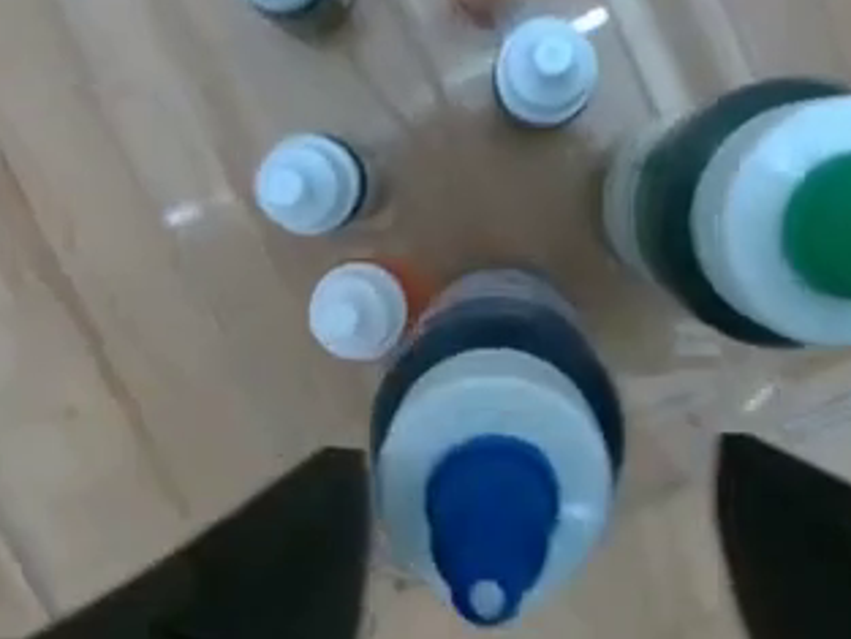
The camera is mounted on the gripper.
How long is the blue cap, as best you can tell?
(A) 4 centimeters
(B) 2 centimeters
B
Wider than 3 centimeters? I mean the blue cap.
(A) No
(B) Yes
A
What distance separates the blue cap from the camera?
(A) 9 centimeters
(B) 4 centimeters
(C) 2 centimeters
A
